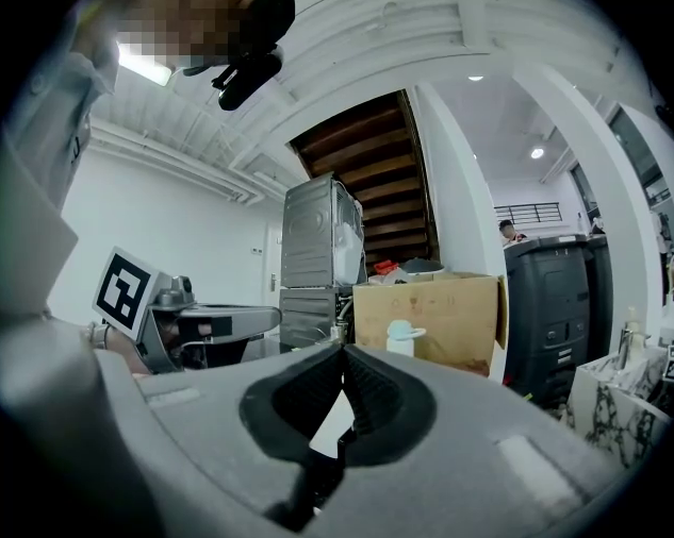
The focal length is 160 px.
- From the viewpoint of this shot, is the point at (471, 238) under 0.32 meters away? (yes/no)
= no
- Estimate depth: the point at (312, 300). Report lengths in metres. Just the number.
= 1.06
- How far into the scene is the point at (270, 256), counting from the camera? Report lengths in metres. Just the number.
= 2.86
- Tell me the distance from the viewpoint to the point at (206, 167). Report lengths in metres. Just the number.
= 1.42
- Given 0.9 meters, is the point at (351, 124) nearer the camera than that? (yes/no)
= no
- Depth of the point at (399, 188) from the viewer? Report lengths in metres. Just the number.
= 1.68
- If I'm looking through this camera, how far away is the point at (216, 170)? Report lengths in metres. Just the number.
= 1.54
